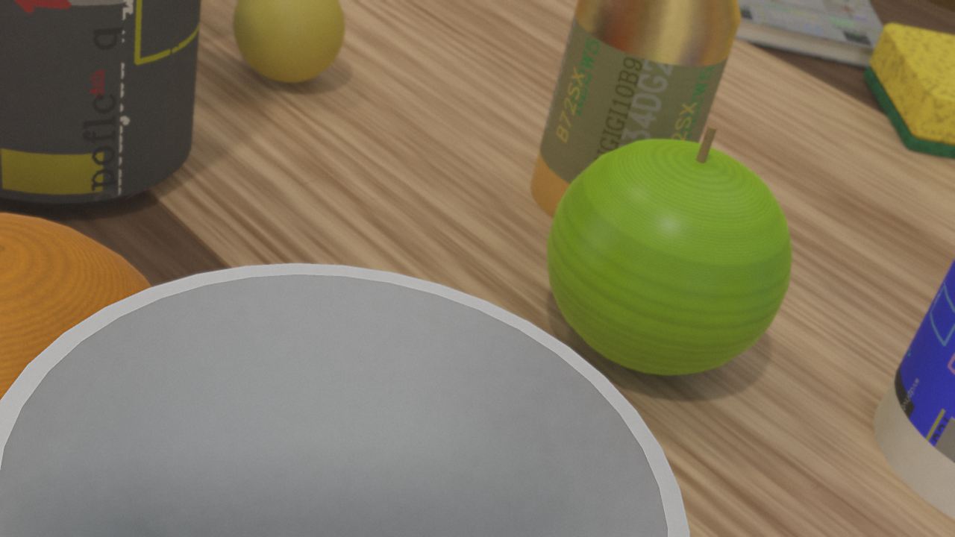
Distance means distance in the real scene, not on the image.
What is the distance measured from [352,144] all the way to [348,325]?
21.4 cm

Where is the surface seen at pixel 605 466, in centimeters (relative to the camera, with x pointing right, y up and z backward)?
(1.9, -3.0, -17.5)

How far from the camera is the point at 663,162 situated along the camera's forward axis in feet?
0.982

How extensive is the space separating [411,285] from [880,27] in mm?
458

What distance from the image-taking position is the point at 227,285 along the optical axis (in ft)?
0.586

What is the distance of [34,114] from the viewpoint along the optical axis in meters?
0.308

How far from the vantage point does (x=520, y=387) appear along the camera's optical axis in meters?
0.187

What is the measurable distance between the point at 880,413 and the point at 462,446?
168 millimetres

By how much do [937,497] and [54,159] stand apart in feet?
0.823

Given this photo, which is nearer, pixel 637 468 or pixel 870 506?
pixel 637 468

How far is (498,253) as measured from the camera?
360 millimetres

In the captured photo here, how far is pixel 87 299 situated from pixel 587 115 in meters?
0.193

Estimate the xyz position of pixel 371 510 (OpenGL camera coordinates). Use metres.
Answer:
(-0.020, -0.045, -0.214)

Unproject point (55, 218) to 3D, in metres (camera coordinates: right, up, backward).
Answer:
(-0.121, 0.014, -0.333)

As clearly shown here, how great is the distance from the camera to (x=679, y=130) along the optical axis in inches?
14.14

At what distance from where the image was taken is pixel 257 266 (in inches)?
7.19

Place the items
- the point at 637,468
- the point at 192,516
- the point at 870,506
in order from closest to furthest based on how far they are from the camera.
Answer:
the point at 637,468
the point at 192,516
the point at 870,506

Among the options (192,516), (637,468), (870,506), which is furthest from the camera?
(870,506)

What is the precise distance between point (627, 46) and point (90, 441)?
0.218 meters

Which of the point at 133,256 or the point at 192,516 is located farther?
the point at 133,256

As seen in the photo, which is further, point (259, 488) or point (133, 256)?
point (133, 256)

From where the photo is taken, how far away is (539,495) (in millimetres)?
192

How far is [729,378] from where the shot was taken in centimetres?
33.0
